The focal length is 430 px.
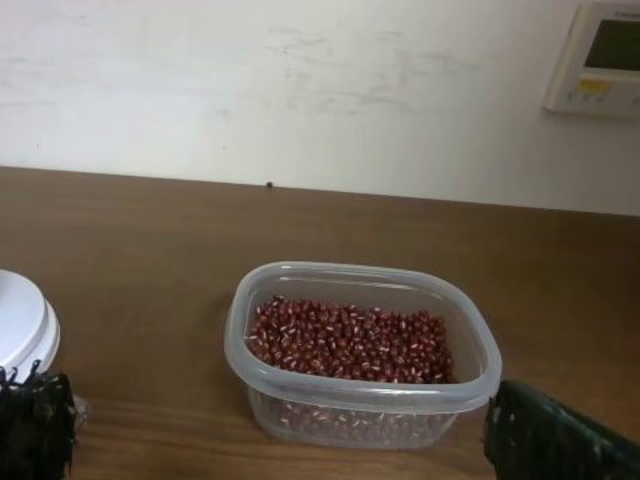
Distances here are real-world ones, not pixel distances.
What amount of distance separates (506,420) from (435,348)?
218mm

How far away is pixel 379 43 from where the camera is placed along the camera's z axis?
54.5 centimetres

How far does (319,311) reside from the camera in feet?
1.031

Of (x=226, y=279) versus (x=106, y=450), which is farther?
(x=226, y=279)

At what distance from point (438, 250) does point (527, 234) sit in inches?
5.91

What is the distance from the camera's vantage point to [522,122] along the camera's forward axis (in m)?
0.602

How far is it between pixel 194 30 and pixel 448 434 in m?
0.513

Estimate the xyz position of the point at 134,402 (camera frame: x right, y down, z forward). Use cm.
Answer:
(-12.6, 11.0, 28.3)

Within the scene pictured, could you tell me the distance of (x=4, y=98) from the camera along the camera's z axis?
54.5 cm

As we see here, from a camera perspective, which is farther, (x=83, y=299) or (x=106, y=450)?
(x=83, y=299)

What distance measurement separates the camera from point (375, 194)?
0.642 m

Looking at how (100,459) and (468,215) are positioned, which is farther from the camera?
(468,215)

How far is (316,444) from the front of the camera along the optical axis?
27.4cm

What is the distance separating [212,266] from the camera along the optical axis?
435 millimetres

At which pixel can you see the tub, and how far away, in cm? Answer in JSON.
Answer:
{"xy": [360, 350], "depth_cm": 29.1}

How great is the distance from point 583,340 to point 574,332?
1.0cm

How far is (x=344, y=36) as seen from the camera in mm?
538

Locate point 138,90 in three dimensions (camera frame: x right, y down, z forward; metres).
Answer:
(-0.241, -0.198, 0.552)
